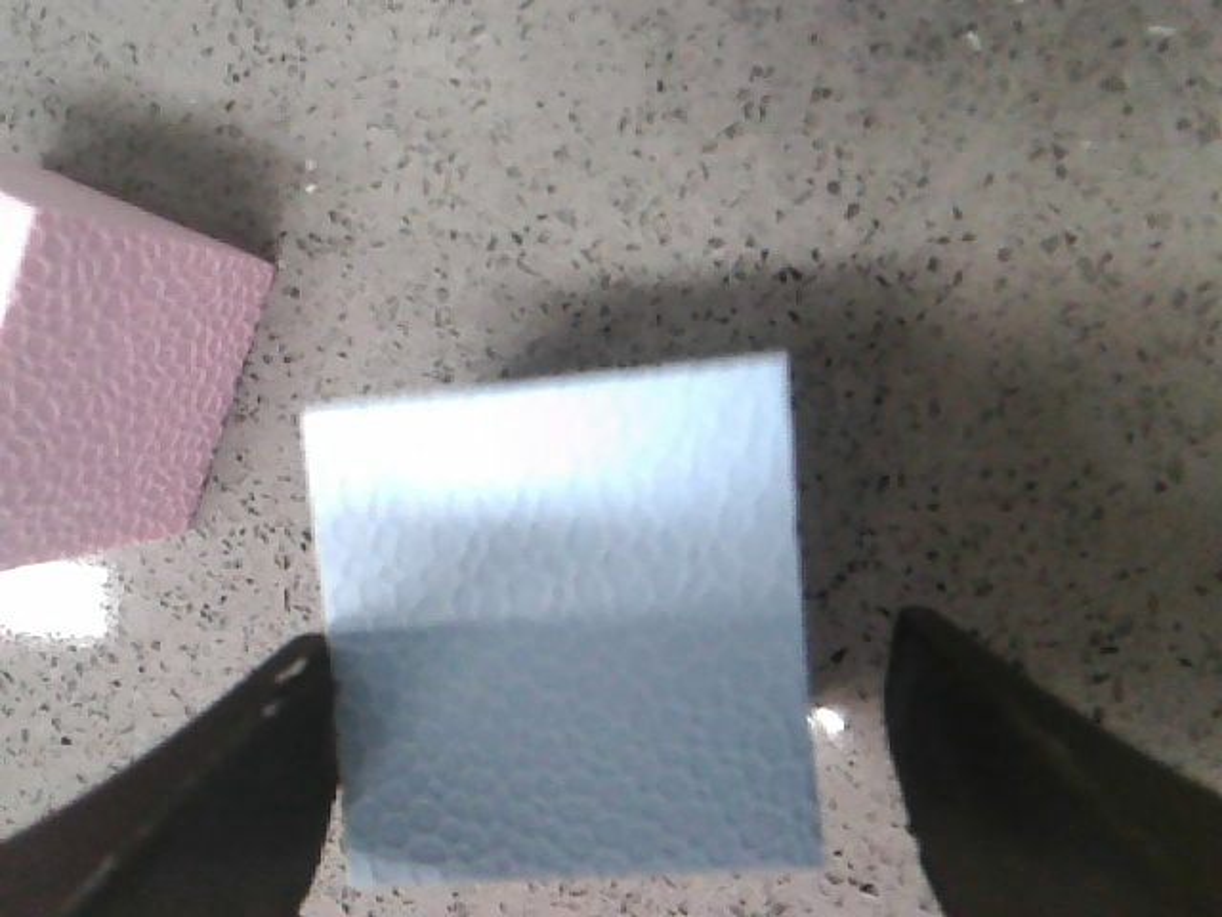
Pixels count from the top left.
A horizontal line sweeps down the photo from the top edge. Which of the purple matte foam cube at 128,310 or the pale blue block at 562,591 does it touch first?
The purple matte foam cube.
If my eyes are on the purple matte foam cube at 128,310 and I'm where the camera is, should I glance left or right to spot the pale blue block at 562,591?
Right.
To check whether a tray fits between them, you run a ruler from the purple matte foam cube at 128,310 toward the pale blue block at 562,591. Which way in the picture does it point, right or left?
Right.
